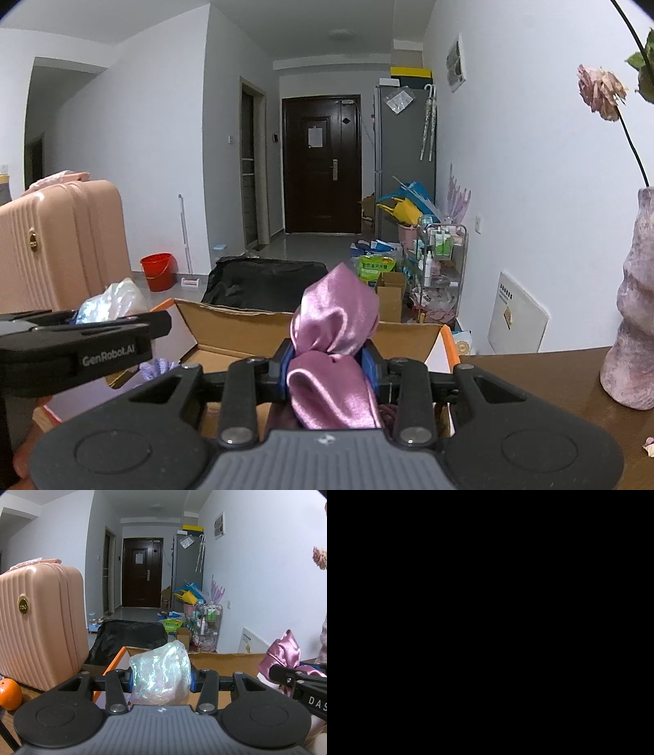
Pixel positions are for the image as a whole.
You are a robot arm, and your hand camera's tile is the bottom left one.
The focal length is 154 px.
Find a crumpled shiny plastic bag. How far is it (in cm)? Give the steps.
Location: (162, 672)
Endpoints: (132, 674), (191, 672)
Span in the image = √((191 − 132)² + (674 − 672)²) = 59 px
Physical span ≈ 4.6 cm
Distance = focal length × physical span / span in the image = 154 × 4.6 / 59 = 12.0 cm
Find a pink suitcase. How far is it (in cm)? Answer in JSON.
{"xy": [39, 621], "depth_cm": 16.2}
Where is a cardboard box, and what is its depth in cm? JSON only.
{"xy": [223, 663], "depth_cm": 29.3}
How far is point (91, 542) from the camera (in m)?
2.126
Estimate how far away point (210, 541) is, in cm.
205.0
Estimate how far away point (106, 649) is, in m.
0.984
